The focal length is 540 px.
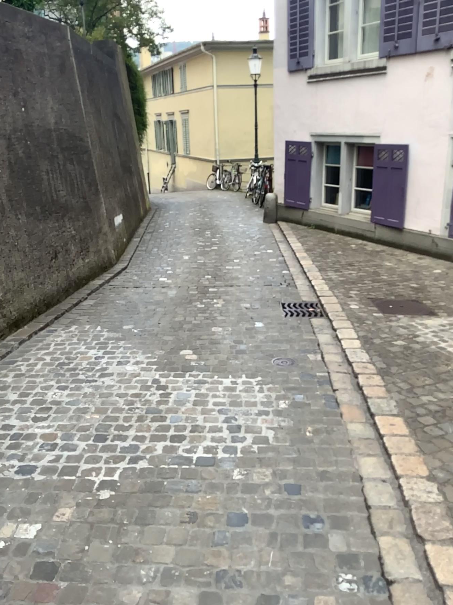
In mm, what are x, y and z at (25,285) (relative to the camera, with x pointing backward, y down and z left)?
(-4720, -149, 1740)

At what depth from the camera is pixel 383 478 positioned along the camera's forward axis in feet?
8.27

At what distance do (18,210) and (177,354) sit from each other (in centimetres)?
196

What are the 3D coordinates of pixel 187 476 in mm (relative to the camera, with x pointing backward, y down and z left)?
(-2566, 817, 182)

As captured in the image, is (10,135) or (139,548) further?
(10,135)

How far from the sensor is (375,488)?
246 centimetres

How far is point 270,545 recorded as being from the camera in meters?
2.13

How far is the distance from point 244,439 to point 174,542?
83 centimetres

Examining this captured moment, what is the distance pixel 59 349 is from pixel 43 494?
181 centimetres

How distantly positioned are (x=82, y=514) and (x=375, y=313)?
3.36m

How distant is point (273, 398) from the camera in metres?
3.35

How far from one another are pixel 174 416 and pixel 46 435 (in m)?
0.70

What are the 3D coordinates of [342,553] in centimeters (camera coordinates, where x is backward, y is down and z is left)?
(-209, 96, -45)

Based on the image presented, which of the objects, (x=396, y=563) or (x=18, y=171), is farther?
(x=18, y=171)

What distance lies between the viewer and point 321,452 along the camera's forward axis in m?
2.76

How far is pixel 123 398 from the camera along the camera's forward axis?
334cm

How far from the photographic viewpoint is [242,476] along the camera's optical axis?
2570 mm

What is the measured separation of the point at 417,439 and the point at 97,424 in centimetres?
171

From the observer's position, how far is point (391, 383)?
3.47 meters

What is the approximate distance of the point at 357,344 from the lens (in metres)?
4.12
